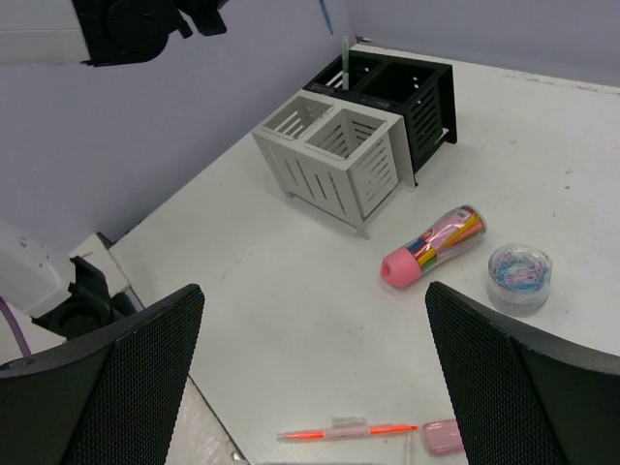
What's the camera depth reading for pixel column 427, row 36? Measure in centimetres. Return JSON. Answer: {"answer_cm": 77.9}
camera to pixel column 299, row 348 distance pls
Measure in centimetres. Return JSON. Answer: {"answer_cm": 45.8}
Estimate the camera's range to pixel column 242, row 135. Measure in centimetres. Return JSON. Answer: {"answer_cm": 84.4}
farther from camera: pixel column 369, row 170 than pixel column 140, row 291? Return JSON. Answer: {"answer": false}
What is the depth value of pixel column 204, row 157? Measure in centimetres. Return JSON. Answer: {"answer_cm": 80.8}
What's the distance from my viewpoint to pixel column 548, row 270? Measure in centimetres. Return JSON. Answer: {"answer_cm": 36.7}
